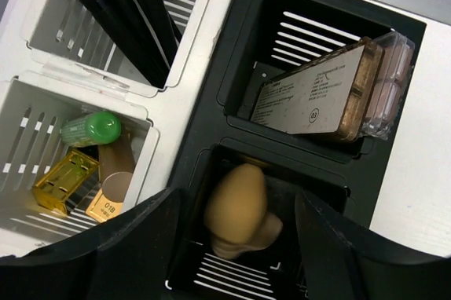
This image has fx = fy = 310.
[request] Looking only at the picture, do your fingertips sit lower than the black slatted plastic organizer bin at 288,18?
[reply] Yes.
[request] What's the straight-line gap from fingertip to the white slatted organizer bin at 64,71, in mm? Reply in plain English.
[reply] My estimate: 110 millimetres.
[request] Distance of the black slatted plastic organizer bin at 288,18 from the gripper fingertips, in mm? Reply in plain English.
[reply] About 113 millimetres.
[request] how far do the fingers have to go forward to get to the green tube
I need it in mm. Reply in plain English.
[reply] I'd say 37 millimetres.
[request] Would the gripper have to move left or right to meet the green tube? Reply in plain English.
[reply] Left, judging by the image.
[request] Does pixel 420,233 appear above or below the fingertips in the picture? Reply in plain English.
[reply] In the picture, pixel 420,233 is below the fingertips.
